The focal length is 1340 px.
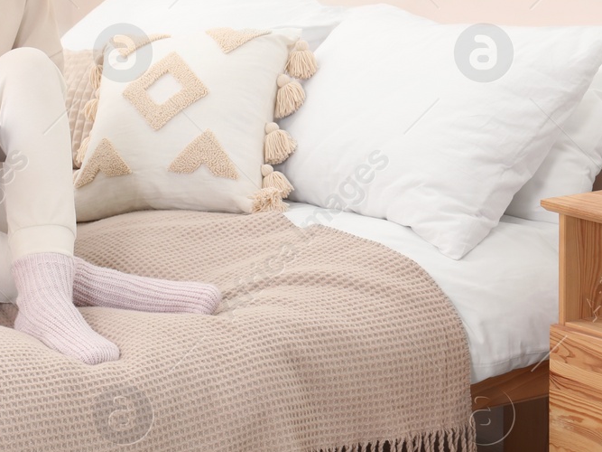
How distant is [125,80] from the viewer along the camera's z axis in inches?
89.1

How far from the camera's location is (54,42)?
6.76 ft

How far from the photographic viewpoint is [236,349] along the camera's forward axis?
166 centimetres

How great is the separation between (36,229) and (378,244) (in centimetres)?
49

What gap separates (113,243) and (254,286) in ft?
0.93

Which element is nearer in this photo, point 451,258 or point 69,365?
point 69,365

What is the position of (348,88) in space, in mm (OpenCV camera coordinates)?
(78, -225, 2191)

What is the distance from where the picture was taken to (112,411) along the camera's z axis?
1545 mm

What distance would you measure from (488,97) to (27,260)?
734 mm

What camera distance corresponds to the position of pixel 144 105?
7.20ft

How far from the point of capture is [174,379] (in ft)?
5.22

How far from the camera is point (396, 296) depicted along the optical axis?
1.81 m

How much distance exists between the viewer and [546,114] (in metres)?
1.98

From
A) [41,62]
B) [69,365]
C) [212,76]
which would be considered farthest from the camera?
[212,76]

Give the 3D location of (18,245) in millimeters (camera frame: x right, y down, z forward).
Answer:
(-367, 25, 1740)

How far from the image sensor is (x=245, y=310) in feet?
5.71

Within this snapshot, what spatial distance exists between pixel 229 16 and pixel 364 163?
54 centimetres

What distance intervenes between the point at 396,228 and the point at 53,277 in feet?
1.80

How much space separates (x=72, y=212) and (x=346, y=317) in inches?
15.4

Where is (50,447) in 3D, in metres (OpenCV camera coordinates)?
(-0.28, 0.25, 1.50)

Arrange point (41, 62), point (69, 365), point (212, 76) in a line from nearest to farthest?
point (69, 365) → point (41, 62) → point (212, 76)
